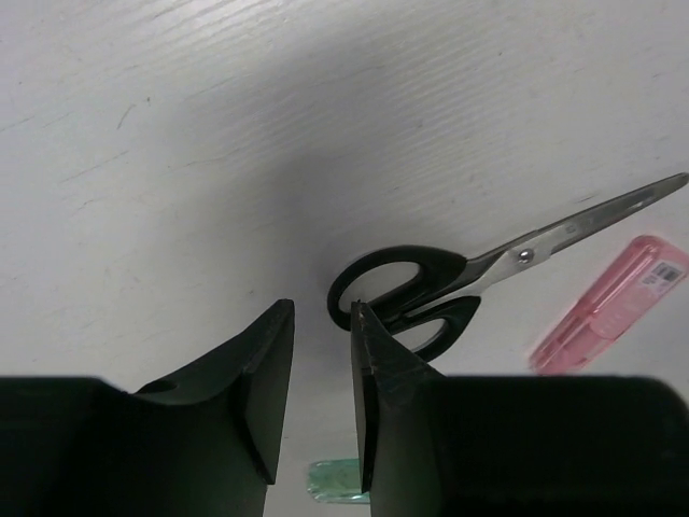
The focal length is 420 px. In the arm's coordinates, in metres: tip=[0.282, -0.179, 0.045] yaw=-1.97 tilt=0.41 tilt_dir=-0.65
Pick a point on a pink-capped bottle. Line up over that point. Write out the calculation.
Pink-capped bottle: at (651, 266)
Spot straight below the gripper: (315, 264)
Gap right in the image ≈ 0.142 m
Gap up in the image ≈ -0.001 m
Image right, in the arm's axes = (cos(yaw), sin(yaw)) = (cos(-1.97), sin(-1.97)) = (-0.389, -0.921)
Image up, in the arm's axes = (-sin(yaw), cos(yaw)) = (0.921, -0.389)
Move = gap right × image right + gap up × image up = 0.142 × (-0.389, -0.921) + (-0.001) × (0.921, -0.389) = (-0.056, -0.130) m
New position = tip + move = (0.282, -0.179) + (-0.056, -0.130) = (0.226, -0.309) m
Length of the move = √((-0.056)² + (-0.130)²) = 0.142 m
Already lined up (within 0.02 m)? 0.142 ≥ 0.02, so no
